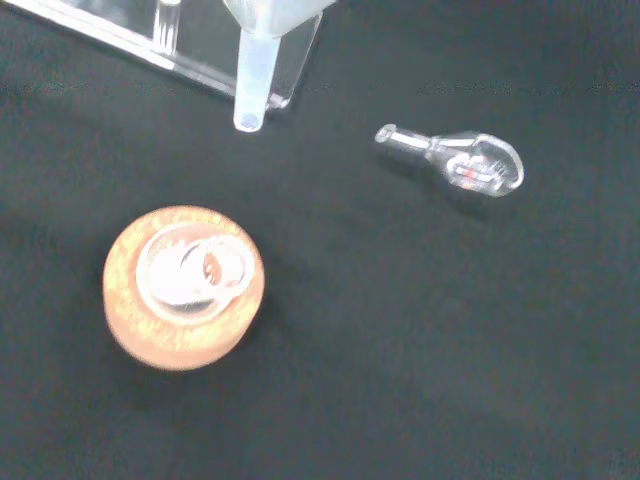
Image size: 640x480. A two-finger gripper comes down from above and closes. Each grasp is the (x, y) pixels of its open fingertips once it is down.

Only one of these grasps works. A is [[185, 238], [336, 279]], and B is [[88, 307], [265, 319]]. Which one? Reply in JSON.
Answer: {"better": "B", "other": "finger_hits_object"}

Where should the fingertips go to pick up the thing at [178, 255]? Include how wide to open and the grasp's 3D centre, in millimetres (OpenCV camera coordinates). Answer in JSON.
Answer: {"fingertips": [[96, 265], [263, 313]], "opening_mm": 90, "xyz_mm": [-75, 26, 326]}

